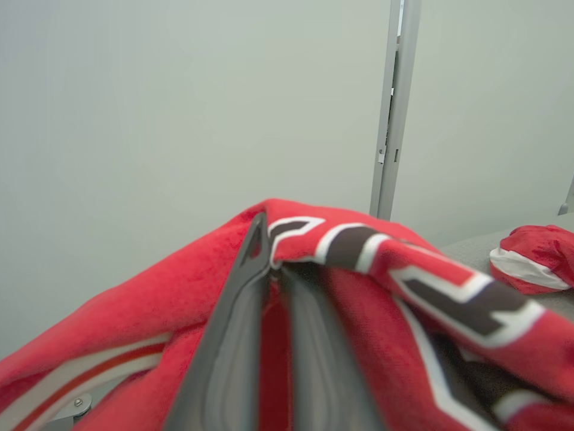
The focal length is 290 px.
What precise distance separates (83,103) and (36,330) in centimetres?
53.2

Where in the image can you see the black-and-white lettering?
(457, 294)

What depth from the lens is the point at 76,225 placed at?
58.1 centimetres

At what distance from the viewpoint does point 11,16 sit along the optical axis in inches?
16.54

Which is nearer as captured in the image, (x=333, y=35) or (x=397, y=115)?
(x=333, y=35)

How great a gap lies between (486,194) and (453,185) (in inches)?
6.40

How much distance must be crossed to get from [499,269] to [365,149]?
420mm

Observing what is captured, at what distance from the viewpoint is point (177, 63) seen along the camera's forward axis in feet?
1.782

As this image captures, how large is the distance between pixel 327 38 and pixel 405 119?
307 millimetres

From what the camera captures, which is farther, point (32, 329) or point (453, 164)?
point (453, 164)

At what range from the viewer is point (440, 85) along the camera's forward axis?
0.804m

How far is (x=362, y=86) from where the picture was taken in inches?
28.14

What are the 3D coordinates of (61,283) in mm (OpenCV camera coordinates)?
(-507, 152, 605)

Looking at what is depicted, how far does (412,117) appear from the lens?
0.808 m

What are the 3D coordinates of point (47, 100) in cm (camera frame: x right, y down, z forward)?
(-42.7, -20.6, 48.6)

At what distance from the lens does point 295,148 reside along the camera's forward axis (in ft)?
2.322

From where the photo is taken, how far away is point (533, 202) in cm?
111.8

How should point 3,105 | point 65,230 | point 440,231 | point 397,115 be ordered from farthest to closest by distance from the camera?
point 440,231 → point 397,115 → point 65,230 → point 3,105
